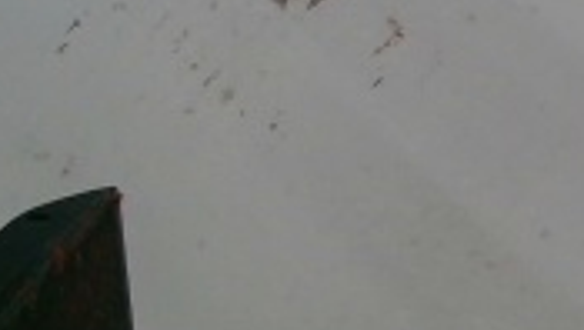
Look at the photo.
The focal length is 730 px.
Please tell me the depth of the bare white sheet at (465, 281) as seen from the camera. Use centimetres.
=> 25
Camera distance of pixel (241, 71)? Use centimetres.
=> 30
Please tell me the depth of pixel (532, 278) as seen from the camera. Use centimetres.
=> 25
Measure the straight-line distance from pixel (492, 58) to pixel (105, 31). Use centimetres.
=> 17
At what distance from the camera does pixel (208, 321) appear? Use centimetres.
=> 28
